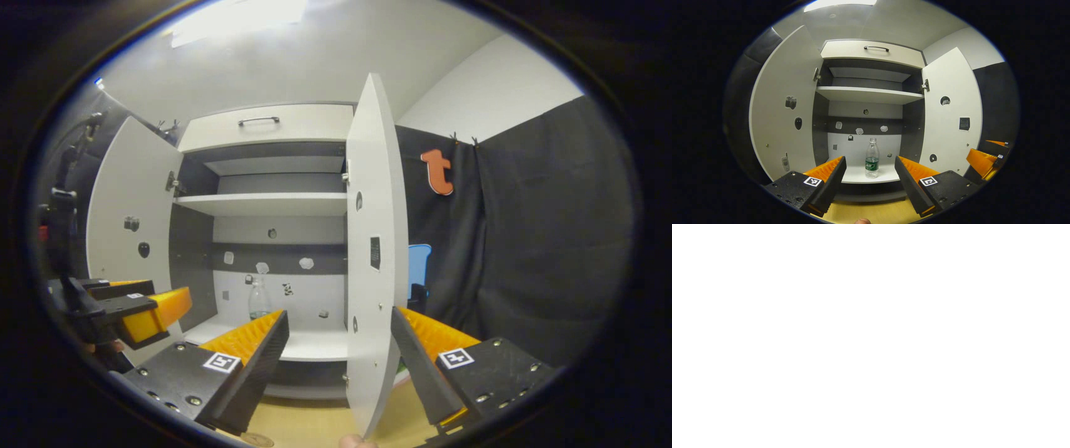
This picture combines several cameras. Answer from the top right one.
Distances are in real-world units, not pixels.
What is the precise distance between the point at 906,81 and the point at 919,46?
157.4 cm

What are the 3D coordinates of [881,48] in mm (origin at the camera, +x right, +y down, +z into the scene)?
(53, -352, 377)

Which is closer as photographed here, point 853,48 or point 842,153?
point 853,48

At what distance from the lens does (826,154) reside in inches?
20.17

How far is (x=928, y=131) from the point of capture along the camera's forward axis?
13.92 inches

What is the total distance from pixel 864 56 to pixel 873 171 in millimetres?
583

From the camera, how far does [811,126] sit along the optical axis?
343 millimetres

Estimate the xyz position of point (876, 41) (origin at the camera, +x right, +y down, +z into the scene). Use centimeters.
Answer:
(3.1, -41.6, 38.0)

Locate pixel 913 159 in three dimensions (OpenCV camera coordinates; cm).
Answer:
(21.4, 26.1, 42.1)

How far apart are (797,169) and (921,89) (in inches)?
23.73

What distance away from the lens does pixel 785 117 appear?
18.2cm

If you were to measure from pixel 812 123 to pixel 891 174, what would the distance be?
44.8 cm

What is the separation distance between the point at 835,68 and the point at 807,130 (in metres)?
0.39

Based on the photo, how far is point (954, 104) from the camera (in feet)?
0.76

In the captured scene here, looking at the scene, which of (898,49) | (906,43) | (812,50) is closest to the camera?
(812,50)

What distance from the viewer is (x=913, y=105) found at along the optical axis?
51.2 cm

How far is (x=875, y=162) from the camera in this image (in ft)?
1.27

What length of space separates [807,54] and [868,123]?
0.51 m

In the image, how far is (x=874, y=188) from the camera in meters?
0.43

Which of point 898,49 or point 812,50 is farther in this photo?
point 898,49

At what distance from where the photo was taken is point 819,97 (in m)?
0.42

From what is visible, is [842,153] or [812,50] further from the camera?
[842,153]

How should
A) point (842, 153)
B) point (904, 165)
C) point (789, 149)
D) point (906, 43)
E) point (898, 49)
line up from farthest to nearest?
1. point (906, 43)
2. point (842, 153)
3. point (898, 49)
4. point (789, 149)
5. point (904, 165)
